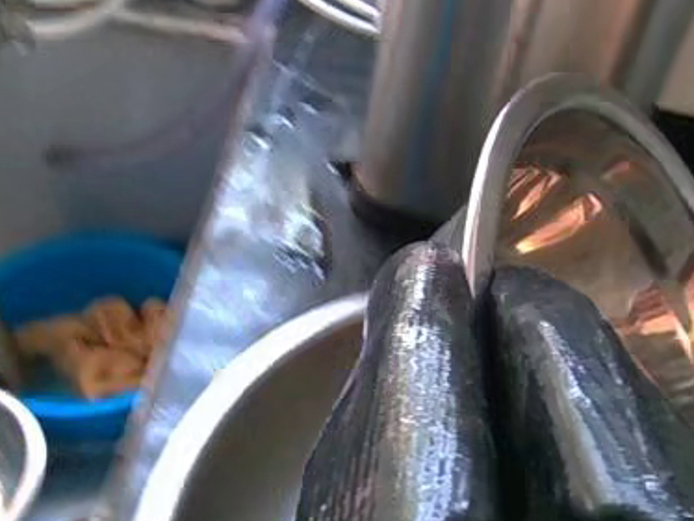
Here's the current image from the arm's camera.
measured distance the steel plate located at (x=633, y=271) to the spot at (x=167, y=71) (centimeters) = 35.6
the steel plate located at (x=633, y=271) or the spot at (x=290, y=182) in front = steel plate located at (x=633, y=271)
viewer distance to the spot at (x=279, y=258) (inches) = 11.0
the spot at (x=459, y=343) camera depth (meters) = 0.071
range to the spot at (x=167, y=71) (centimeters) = 46.2
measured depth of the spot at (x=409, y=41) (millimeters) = 267
